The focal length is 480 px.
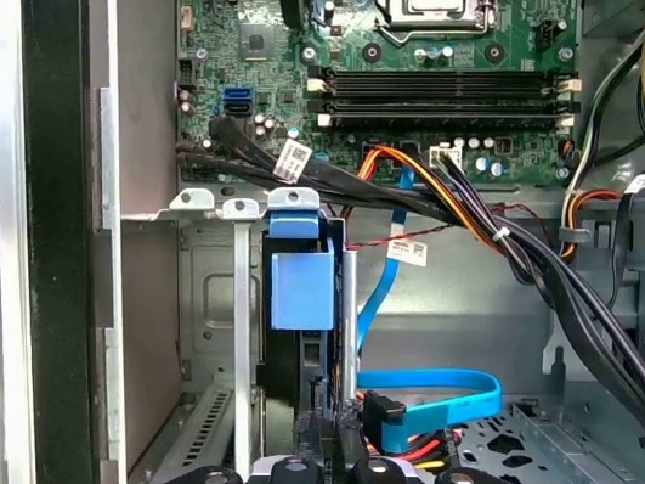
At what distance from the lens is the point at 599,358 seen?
0.202 metres

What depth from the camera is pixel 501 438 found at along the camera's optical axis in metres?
0.285

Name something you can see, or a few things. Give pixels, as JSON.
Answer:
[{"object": "blue flat cable", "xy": [463, 407]}]

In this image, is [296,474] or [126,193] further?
[126,193]

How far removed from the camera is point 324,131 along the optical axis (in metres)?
0.296

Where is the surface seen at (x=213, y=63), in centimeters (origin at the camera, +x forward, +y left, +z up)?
(29.3, 6.7, 10.9)

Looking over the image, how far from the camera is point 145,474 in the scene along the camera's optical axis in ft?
0.676

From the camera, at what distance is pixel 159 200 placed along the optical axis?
0.847 ft

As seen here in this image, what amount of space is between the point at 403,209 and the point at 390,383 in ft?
0.289

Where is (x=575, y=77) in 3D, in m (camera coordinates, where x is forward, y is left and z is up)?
(0.290, -0.149, 0.097)

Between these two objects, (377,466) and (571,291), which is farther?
(571,291)

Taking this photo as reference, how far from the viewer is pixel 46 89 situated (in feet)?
0.458

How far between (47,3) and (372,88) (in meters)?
0.188

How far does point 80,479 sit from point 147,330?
0.333ft

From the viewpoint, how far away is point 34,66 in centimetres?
13.9

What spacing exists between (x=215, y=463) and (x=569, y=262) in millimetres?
217

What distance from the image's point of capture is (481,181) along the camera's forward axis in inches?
11.84

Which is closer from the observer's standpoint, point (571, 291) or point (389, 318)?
point (571, 291)
